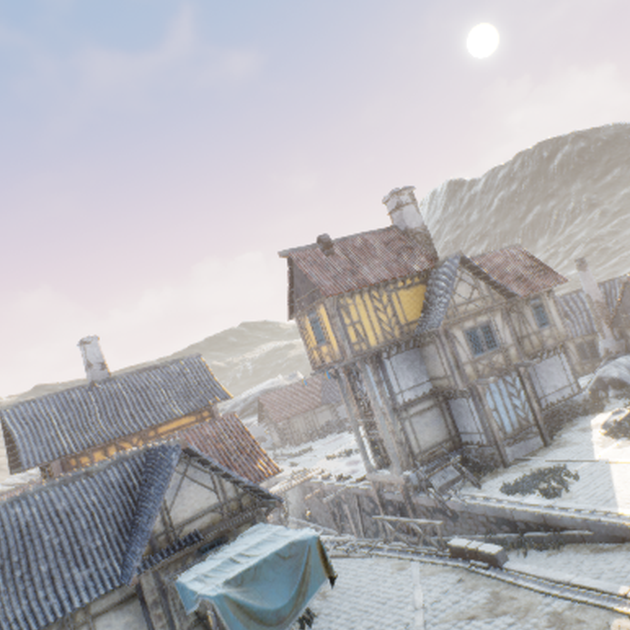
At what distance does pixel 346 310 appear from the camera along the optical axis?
24.2 metres

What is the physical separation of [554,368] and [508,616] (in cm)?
1815

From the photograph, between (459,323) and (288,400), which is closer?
(459,323)

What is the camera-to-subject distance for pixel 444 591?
14604 mm

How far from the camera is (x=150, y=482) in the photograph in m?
15.9

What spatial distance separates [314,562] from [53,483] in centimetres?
842

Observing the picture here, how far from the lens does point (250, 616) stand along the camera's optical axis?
1211 cm

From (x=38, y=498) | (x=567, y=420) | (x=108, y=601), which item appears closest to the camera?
(x=108, y=601)

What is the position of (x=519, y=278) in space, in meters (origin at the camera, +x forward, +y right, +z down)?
(28.30, 11.24, -1.96)

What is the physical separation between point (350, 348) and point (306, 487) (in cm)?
1611

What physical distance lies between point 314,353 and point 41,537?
14714 millimetres

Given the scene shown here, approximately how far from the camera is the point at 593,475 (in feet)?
62.4

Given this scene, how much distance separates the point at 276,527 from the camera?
15.1 metres

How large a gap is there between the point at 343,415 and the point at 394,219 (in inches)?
1129

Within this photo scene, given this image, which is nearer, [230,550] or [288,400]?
[230,550]

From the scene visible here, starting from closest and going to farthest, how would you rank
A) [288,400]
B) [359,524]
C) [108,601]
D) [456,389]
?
1. [108,601]
2. [456,389]
3. [359,524]
4. [288,400]

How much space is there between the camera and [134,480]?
16.7 m

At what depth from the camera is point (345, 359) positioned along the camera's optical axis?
24.0m

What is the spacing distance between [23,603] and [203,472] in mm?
5434

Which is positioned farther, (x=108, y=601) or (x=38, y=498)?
(x=38, y=498)

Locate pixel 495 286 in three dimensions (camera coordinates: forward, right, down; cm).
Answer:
(2531, 885, -135)

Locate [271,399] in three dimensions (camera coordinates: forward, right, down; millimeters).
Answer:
(55187, -4487, 8969)

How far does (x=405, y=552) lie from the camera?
18.0 metres
